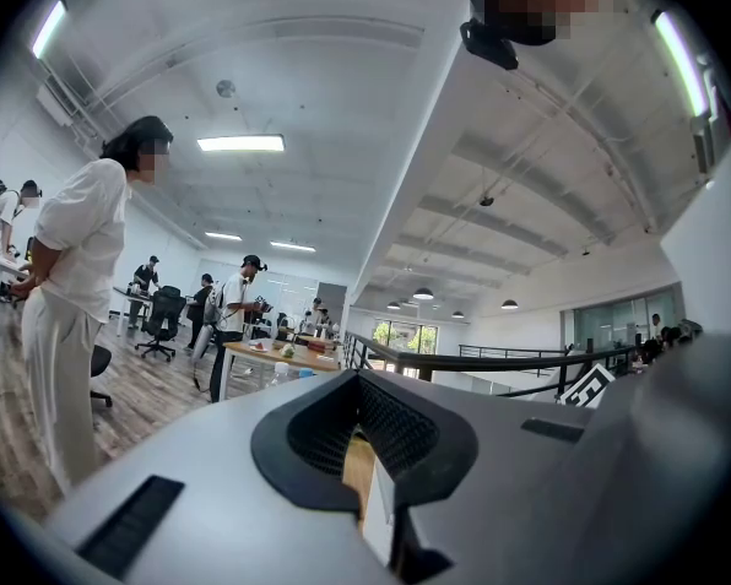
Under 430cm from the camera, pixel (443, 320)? Nope.
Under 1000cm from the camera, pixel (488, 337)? Yep.
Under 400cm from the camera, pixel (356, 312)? Nope.
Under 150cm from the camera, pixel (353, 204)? Nope.
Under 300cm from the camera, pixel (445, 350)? Nope.
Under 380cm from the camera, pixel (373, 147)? Yep.
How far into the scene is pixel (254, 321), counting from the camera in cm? 404cm.
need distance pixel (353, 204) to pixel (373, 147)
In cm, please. 147cm.
